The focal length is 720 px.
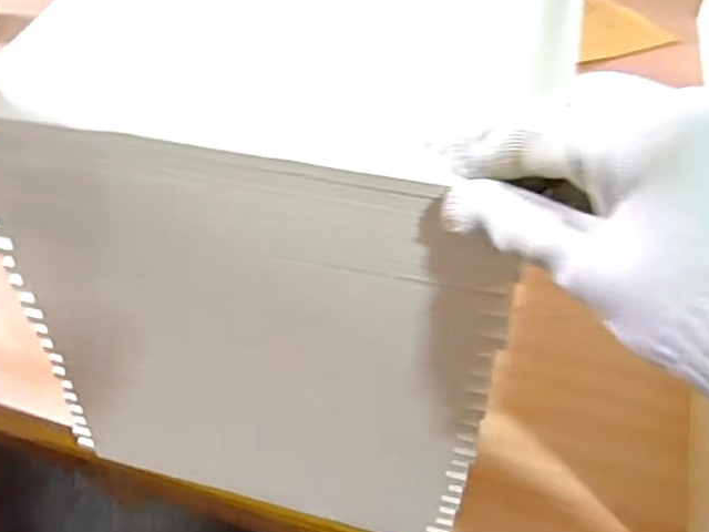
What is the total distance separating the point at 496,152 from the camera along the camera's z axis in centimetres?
25.7

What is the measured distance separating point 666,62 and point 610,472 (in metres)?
0.589

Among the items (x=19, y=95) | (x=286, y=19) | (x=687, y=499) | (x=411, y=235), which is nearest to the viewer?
(x=411, y=235)

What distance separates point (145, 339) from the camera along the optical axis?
42.0 centimetres

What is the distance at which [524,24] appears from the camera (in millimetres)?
388

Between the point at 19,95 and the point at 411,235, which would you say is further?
the point at 19,95

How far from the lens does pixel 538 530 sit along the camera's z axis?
1.611 feet

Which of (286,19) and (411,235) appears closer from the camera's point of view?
(411,235)

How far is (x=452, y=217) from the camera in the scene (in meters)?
0.274

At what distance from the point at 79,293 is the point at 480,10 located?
27.9 cm

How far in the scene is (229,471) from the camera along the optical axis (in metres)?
0.510

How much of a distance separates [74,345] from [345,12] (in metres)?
0.262

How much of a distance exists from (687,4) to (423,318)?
920mm

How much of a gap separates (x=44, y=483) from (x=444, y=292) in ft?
4.348

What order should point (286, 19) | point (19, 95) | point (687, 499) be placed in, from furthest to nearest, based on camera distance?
point (687, 499) > point (286, 19) > point (19, 95)

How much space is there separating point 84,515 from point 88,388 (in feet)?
3.369

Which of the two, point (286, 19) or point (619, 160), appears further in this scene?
point (286, 19)

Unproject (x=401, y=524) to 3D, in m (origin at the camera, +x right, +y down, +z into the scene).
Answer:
(0.030, 0.170, 0.477)

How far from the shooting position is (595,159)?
0.225 m

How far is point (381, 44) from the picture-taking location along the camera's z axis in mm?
391

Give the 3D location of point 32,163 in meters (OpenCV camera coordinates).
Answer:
(-0.156, -0.050, 0.336)

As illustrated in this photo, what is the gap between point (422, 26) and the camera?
40.2 cm

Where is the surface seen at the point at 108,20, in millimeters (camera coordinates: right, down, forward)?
(-137, -136, 386)
